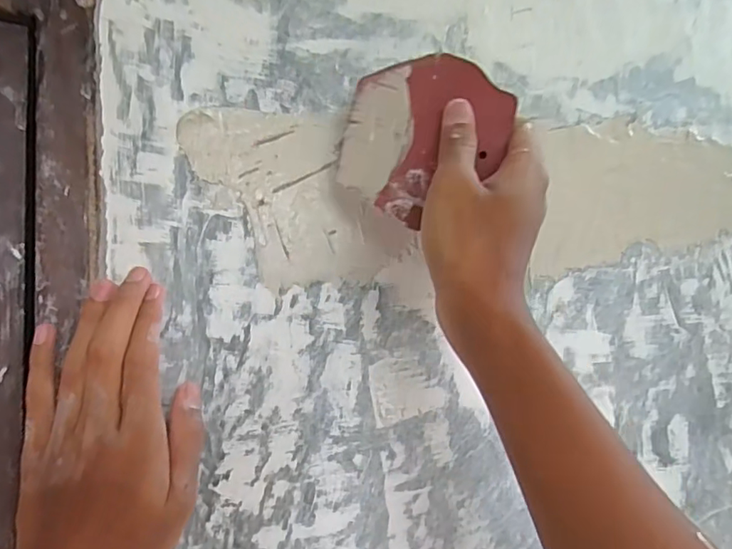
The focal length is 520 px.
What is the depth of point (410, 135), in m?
0.306
